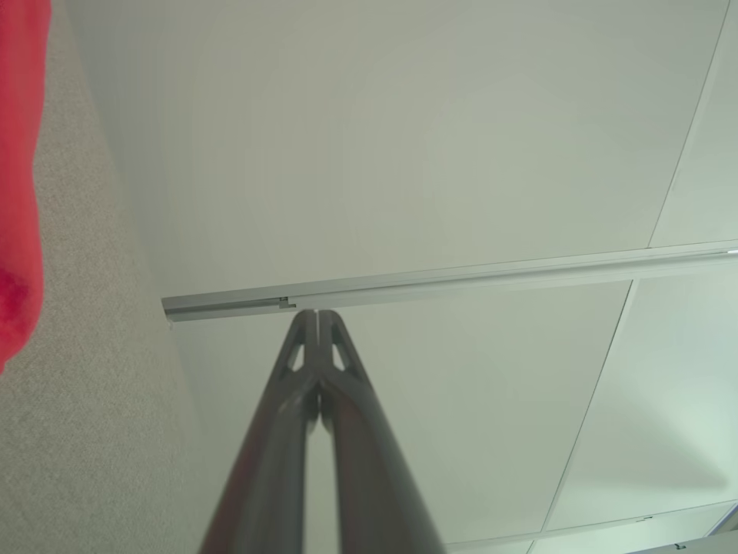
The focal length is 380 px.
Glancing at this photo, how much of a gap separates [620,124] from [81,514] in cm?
81.4

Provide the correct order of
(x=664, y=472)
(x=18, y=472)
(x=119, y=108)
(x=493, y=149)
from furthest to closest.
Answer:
(x=664, y=472) > (x=493, y=149) > (x=119, y=108) > (x=18, y=472)

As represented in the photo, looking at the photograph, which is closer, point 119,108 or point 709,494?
point 119,108

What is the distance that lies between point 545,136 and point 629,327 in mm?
449

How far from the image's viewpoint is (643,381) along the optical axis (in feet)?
2.97

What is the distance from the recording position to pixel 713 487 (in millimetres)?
1170

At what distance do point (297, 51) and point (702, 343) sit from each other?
3.242 feet

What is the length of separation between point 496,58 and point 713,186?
454 mm

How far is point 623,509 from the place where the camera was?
1180 mm

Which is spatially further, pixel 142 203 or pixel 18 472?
pixel 142 203

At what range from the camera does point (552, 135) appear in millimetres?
636

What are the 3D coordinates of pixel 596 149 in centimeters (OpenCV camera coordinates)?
(37.1, -20.8, 65.3)

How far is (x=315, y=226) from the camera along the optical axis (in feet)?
2.13

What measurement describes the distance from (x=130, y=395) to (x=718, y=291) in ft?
3.33

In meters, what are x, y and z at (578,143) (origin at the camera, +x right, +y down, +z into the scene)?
(0.338, -0.216, 0.646)

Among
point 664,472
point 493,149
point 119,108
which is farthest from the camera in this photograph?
point 664,472

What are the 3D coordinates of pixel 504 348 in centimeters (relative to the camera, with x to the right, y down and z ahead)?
(27.6, 14.7, 81.8)

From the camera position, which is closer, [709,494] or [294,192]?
[294,192]

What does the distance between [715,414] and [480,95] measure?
99.6 centimetres

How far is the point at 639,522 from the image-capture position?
1.22 meters

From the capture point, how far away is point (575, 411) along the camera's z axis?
3.089 feet

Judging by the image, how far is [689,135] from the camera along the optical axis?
0.65 m

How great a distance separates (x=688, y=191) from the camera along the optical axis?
0.70 meters
